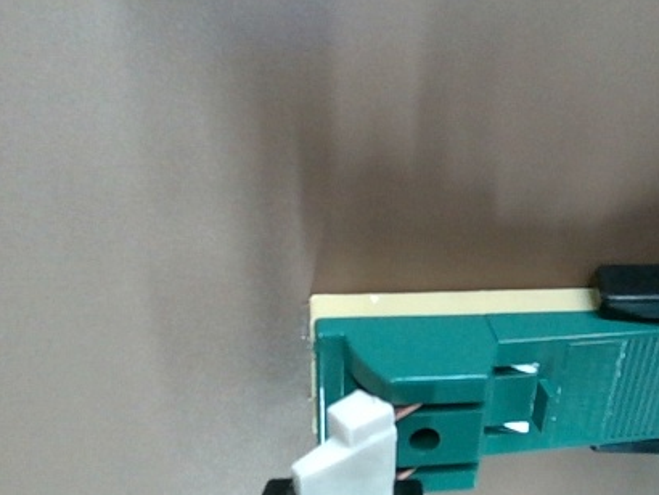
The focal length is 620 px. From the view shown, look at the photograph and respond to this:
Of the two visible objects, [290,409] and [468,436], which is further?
[290,409]

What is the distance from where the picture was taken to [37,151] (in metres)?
0.181

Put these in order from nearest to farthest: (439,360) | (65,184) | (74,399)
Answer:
(439,360), (65,184), (74,399)

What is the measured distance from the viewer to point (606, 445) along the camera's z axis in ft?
0.668

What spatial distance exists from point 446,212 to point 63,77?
11.2cm

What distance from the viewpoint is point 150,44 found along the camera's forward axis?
17.1cm

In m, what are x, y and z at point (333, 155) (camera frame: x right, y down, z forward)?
(0.002, -0.026, 0.183)

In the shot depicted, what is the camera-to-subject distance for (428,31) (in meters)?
0.170

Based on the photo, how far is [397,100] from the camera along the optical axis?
17.7cm

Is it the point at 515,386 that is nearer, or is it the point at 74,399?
the point at 515,386

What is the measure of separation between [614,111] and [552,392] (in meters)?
0.085

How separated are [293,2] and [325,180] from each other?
0.158 feet

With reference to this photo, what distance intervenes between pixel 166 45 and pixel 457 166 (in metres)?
0.086

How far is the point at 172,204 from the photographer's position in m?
0.187

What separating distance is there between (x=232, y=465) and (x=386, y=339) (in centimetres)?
9.1

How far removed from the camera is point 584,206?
0.190 meters

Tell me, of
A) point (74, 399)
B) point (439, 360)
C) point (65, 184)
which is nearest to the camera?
point (439, 360)

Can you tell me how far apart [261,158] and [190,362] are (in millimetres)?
73

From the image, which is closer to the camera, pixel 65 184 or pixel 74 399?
pixel 65 184

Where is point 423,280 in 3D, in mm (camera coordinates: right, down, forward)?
(30, 11, 199)

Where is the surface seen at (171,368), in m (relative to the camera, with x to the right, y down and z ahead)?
(-0.052, 0.040, 0.209)

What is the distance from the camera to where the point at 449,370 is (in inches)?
6.33

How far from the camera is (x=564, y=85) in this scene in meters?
0.176
